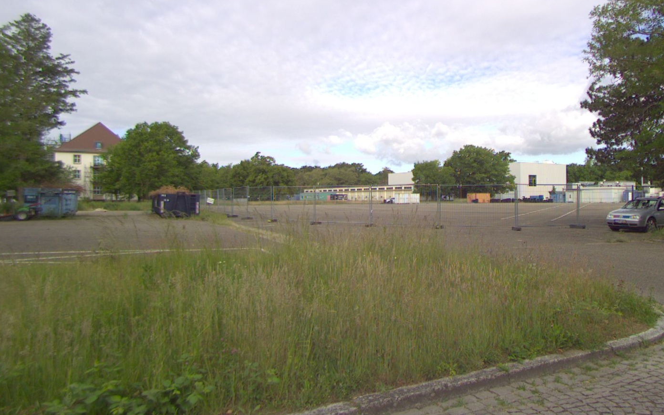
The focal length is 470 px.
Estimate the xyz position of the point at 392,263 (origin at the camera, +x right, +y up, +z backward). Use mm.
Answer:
(926, -813, -7110)

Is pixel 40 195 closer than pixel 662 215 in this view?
No

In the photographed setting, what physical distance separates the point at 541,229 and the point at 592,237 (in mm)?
3155

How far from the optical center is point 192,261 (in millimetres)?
7024

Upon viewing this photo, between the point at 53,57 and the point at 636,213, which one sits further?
the point at 53,57

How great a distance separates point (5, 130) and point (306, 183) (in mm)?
15169

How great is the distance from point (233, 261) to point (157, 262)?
1.10 metres

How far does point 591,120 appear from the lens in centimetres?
2331

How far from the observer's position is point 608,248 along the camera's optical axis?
12.1m

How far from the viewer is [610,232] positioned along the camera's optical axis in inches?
690

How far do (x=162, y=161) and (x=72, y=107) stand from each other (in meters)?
20.0

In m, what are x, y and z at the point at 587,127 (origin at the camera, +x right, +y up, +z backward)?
(14.69, 4.39, -25.43)

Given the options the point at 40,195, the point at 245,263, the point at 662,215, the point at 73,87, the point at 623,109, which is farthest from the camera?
the point at 73,87

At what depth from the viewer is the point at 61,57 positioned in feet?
274

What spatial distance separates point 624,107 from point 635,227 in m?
7.27

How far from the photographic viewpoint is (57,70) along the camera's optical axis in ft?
268

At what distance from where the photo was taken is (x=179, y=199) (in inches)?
1261

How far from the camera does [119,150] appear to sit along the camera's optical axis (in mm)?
75145

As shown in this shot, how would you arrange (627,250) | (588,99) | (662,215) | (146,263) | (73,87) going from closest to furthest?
(146,263) < (627,250) < (662,215) < (588,99) < (73,87)

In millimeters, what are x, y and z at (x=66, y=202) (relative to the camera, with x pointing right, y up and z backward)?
(-15592, 338, -29663)

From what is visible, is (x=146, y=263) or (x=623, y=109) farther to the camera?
(x=623, y=109)

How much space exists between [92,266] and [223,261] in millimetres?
1891

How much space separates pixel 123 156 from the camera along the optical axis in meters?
74.6
